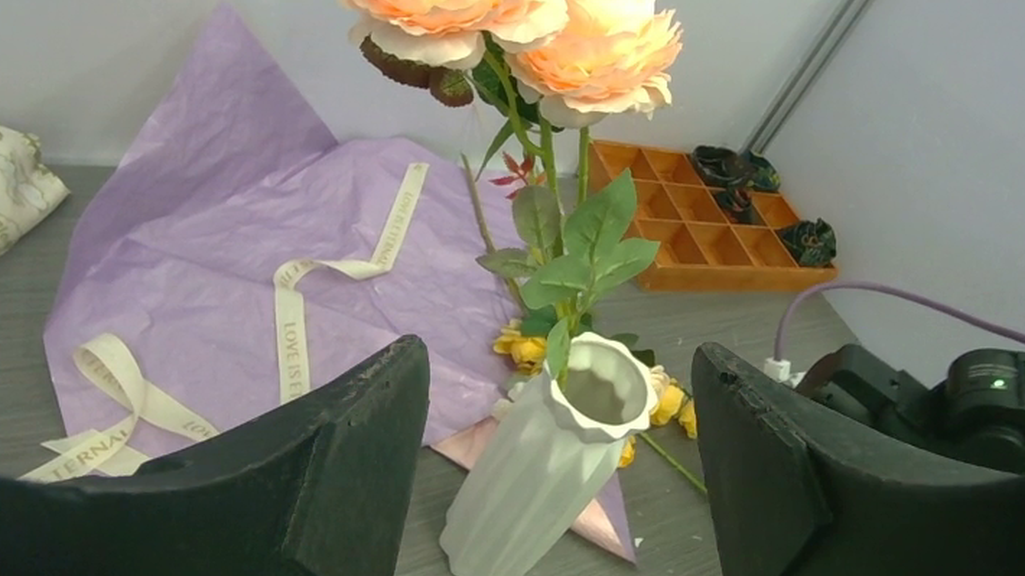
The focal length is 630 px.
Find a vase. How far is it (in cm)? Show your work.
Pixel: (547, 462)
Opposite edges: (498, 429), (591, 499)
Span in pixels = sqrt((591 - 498)^2 + (499 - 429)^2) = 116 px
Real span ≈ 7.2 cm
Depth = focal length * real span / span in pixels = 630 * 7.2 / 116 = 39.1 cm
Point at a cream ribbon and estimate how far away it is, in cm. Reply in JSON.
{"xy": [357, 269], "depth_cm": 64.4}
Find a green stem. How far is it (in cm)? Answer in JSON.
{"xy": [676, 469], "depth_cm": 63.7}
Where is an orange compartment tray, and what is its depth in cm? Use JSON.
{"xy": [722, 254], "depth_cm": 90.6}
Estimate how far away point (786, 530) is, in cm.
8.4
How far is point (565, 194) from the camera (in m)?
0.906
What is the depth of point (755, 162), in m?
1.064
